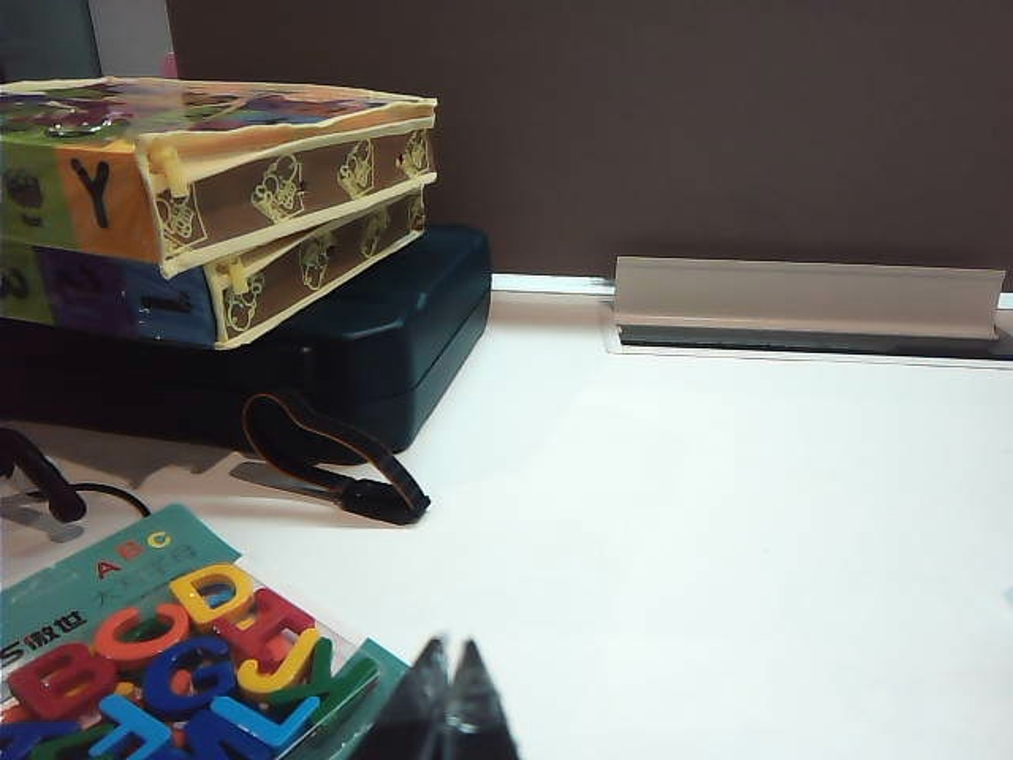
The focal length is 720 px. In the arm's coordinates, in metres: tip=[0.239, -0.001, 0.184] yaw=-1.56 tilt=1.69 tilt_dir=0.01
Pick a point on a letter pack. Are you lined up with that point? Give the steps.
Letter pack: pixel (159, 649)
Where the gripper would land if lowered straight down: below the image
Offset right in the image ≈ -0.121 m
Offset up in the image ≈ 0.129 m
Image right, in the arm's axes = (cos(yaw), sin(yaw)) = (cos(-1.56), sin(-1.56)) = (0.011, -1.000)
Image up, in the arm's axes = (-sin(yaw), cos(yaw)) = (1.000, 0.011)
Move = offset right × image right + offset up × image up = -0.121 × (0.011, -1.000) + 0.129 × (1.000, 0.011) = (0.128, 0.122) m
New position = tip + move = (0.239, -0.001) + (0.128, 0.122) = (0.367, 0.121) m
Length of the move = √(0.128² + 0.122²) = 0.177 m
Lined up (within 0.02 m)? 0.177 ≥ 0.02, so no
